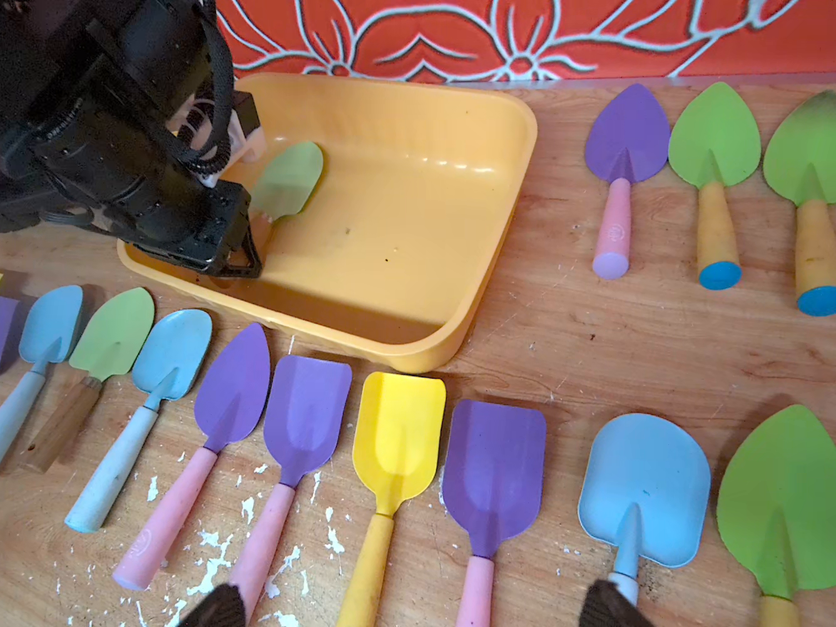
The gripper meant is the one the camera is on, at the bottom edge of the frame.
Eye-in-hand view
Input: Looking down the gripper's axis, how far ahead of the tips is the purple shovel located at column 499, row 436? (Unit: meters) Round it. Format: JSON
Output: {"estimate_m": 0.19}
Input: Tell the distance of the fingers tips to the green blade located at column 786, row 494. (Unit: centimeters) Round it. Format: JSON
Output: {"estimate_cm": 29}
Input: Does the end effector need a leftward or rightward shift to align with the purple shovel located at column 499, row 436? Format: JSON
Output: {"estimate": "right"}
